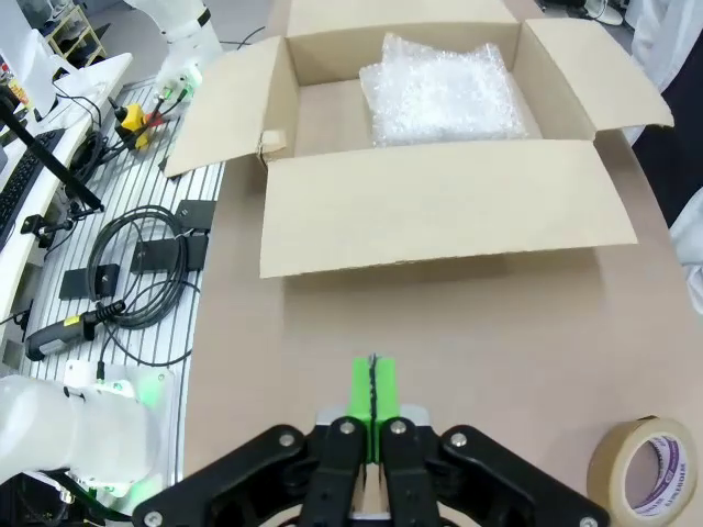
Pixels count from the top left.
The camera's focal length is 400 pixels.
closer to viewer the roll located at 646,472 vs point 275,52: the roll located at 646,472
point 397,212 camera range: 31.2 cm
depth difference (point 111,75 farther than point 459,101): 44.4 cm
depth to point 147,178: 73.6 cm
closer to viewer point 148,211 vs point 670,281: point 670,281
